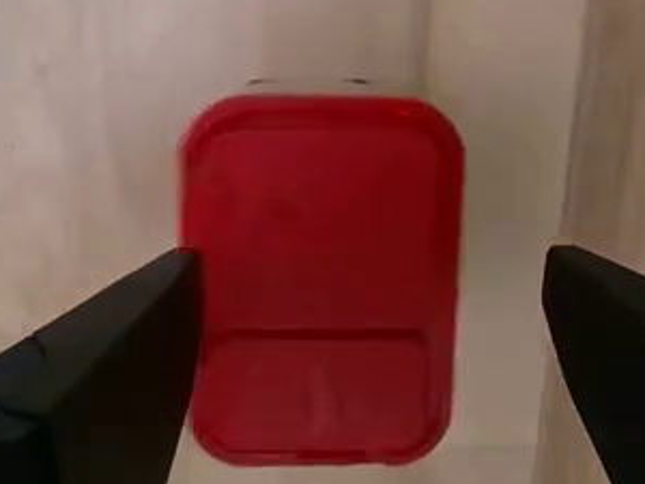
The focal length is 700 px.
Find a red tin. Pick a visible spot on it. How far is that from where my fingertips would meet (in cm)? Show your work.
Where the fingertips would meet: at (367, 288), depth ≈ 11.0 cm
Red tin: at (323, 278), depth ≈ 11.9 cm
Ahead = object depth - fingertip depth = 11.9 - 11.0 = 0.9 cm
Right of the fingertips ≈ -0.7 cm
Down from the fingertips ≈ 0.0 cm
Distance = sqrt(ahead^2 + right^2 + down^2) = sqrt(0.9^2 + (-0.7)^2 + 0.0^2) = 1.1 cm
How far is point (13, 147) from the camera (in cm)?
19.6
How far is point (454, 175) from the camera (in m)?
0.119
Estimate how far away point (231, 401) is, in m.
0.122
